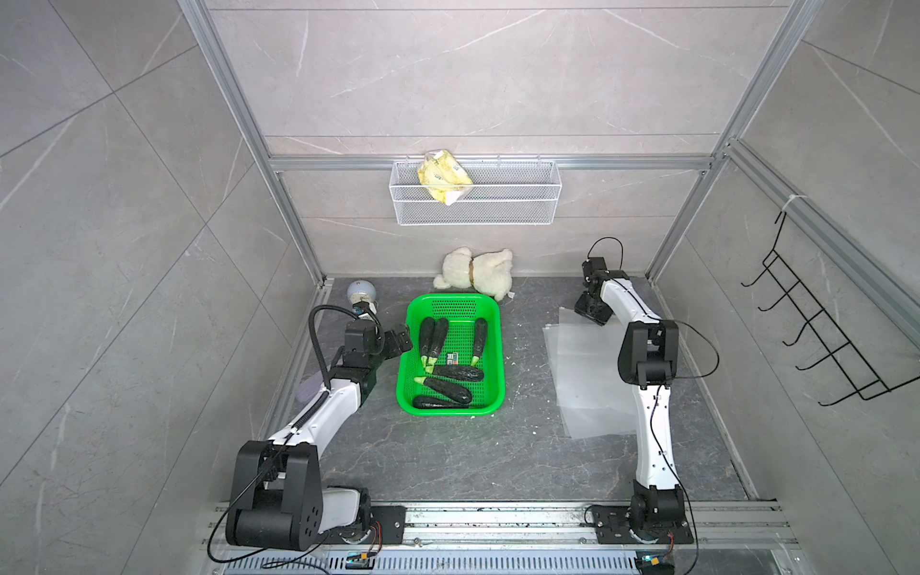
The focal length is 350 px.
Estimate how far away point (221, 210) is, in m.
0.785
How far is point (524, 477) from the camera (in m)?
0.819
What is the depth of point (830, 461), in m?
0.671
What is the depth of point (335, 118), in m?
0.864
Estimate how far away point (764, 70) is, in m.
0.770
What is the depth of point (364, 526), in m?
0.677
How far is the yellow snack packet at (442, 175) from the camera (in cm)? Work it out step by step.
Opposite edges: (424, 157), (460, 193)
Physical size ≈ 12.8 cm
Apparent size = √((460 - 424)² + (193 - 157)²) = 51 px
Depth = focal length · physical size / apparent size = 350 · 12.8 / 51 = 87.8 cm
